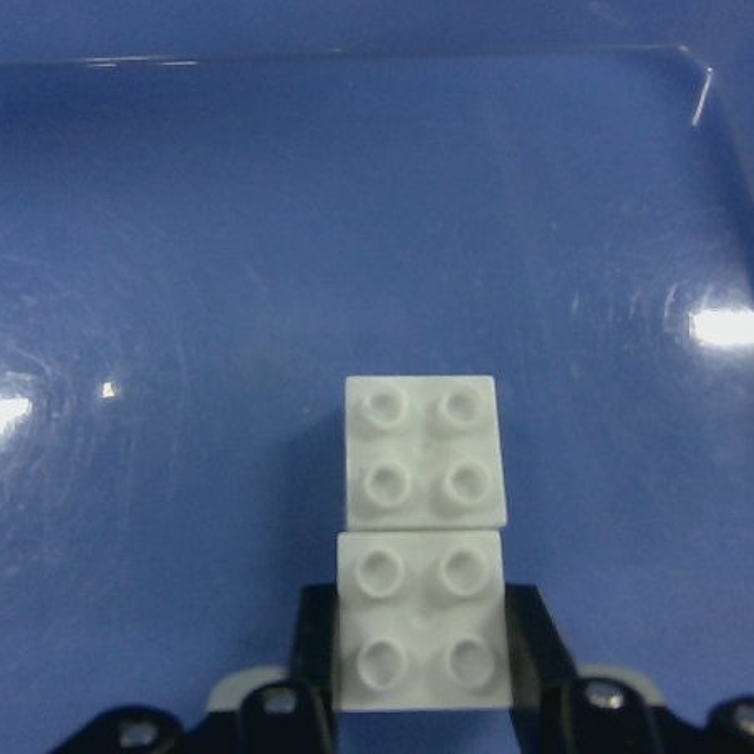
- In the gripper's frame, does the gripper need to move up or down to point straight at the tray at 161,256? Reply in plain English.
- In the end effector's frame, pointing straight at the tray at 161,256 requires the gripper to move up.
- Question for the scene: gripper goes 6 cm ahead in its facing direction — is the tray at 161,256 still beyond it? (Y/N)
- N
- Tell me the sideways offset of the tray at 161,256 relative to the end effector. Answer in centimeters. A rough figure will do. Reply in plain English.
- Compared with the fingertips, the tray at 161,256 sits off to the side by 6 cm left.
